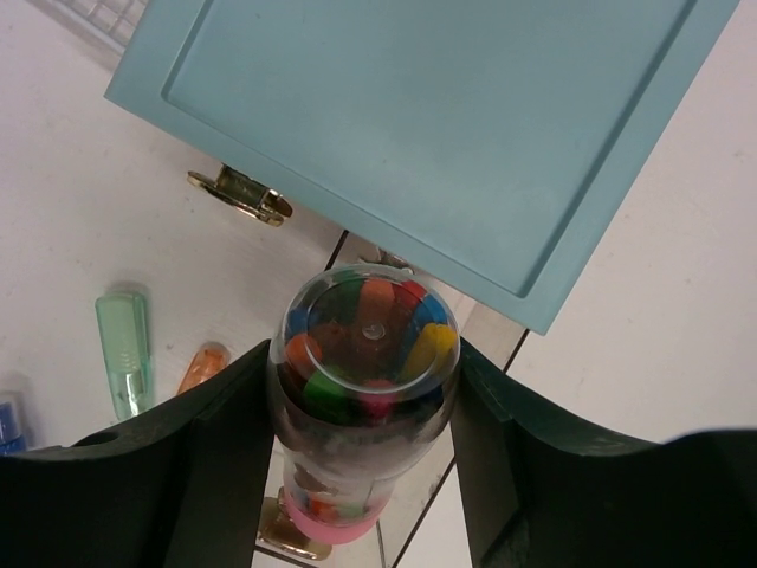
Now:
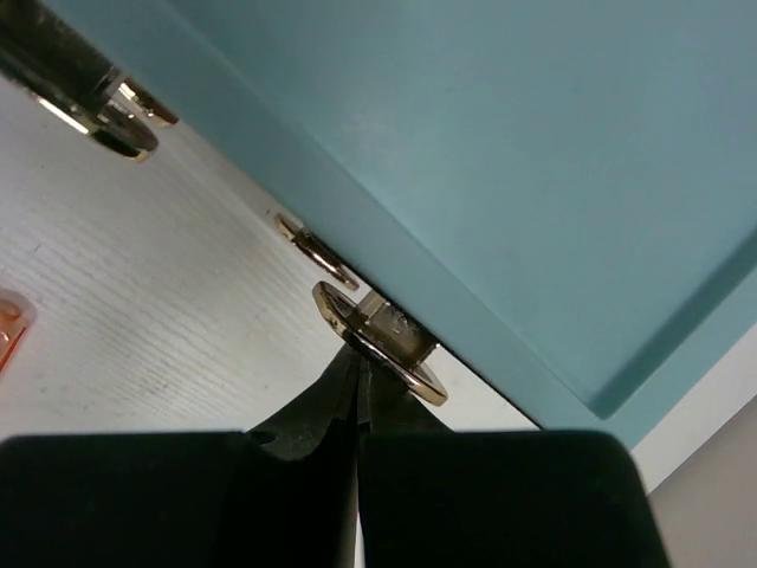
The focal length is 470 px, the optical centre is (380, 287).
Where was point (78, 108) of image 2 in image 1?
[252, 208]
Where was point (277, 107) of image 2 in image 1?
[321, 185]
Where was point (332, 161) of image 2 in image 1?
[346, 199]
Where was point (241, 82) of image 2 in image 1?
[307, 180]
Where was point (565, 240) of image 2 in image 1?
[467, 208]
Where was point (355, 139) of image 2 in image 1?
[353, 188]
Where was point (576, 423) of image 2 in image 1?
[514, 304]
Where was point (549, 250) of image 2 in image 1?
[460, 214]
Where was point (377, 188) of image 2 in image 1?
[367, 205]
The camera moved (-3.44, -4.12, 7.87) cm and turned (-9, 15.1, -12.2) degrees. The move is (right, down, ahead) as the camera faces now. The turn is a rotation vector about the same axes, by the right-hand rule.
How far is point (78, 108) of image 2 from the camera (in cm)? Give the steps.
In image 1: (252, 208)
Lens distortion: small
With the camera's turn undone = (252, 208) rotated by (9, -15.1, 12.2) degrees = (128, 71)
Shift in x = 128 − 78 = 50 px
Pixels from centre = 128 − 380 = -252 px
Depth = (focal length × move right − pixels from centre × move ahead) ÷ shift = (470 × (-3.44) − (-252) × 7.87) ÷ 50 = (-1616.8 − (-1983.24)) ÷ 50 = 366.44 ÷ 50 = 7.3 cm
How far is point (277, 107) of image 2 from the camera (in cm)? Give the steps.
In image 1: (321, 185)
Lens distortion: small
With the camera's turn undone = (321, 185) rotated by (9, -15.1, 12.2) degrees = (217, 69)
Shift in x = 217 − 277 = -60 px
Pixels from centre = 217 − 380 = -163 px
Depth = (focal length × move right − pixels from centre × move ahead) ÷ shift = (470 × (-3.44) − (-163) × 7.87) ÷ (-60) = (-1616.8 − (-1282.81)) ÷ (-60) = -333.99 ÷ (-60) = 5.6 cm
